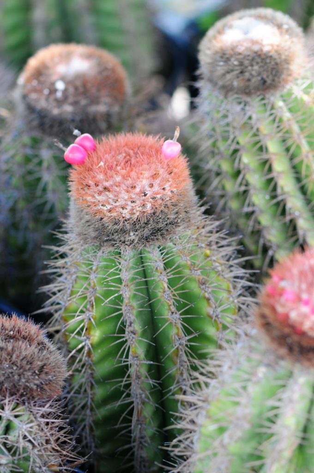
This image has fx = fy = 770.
Question: Please check if the cactus crown at pixel (x=130, y=192)'s width goes beyond 20 cm.
Answer: No.

Question: Tell me the distance from the viewpoint to the cactus crown at pixel (x=130, y=192). (in cm) Reply in plain English.
Answer: From the viewpoint of this photo, the cactus crown at pixel (x=130, y=192) is 48.2 cm away.

